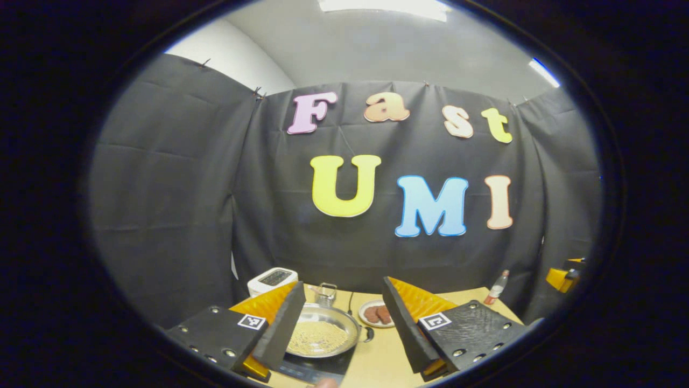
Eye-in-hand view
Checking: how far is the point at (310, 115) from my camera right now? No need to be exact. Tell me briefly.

80 centimeters.

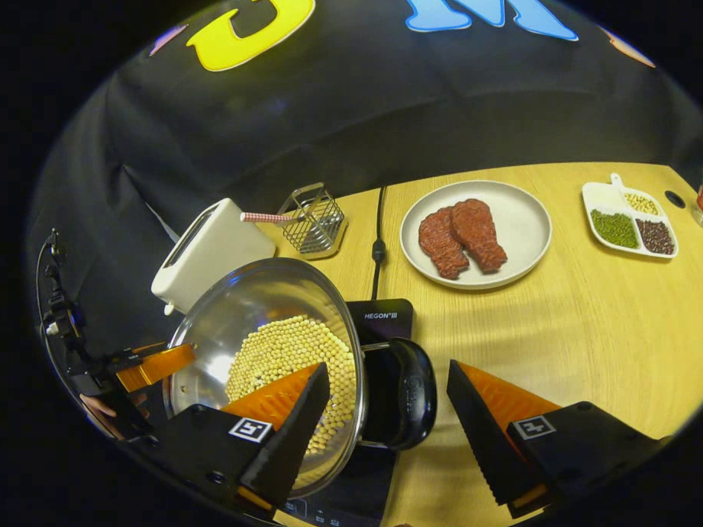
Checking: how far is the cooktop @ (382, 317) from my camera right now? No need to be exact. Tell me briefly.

23 centimeters.

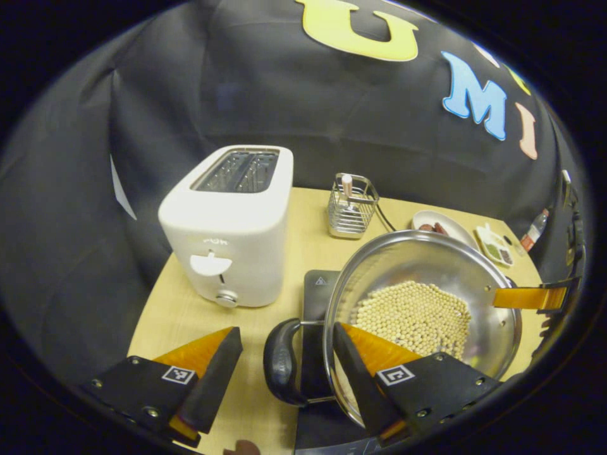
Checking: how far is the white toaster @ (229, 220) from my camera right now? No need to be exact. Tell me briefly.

14 centimeters.

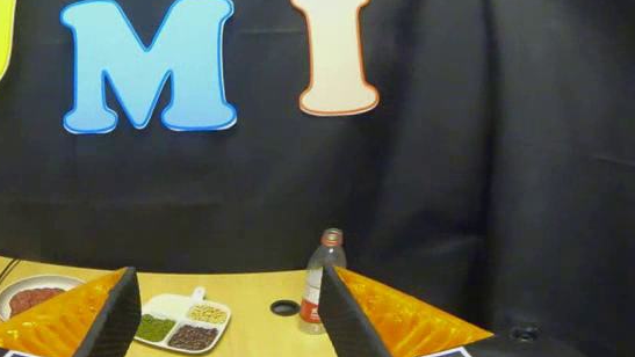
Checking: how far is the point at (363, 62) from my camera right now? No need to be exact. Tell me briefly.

73 centimeters.

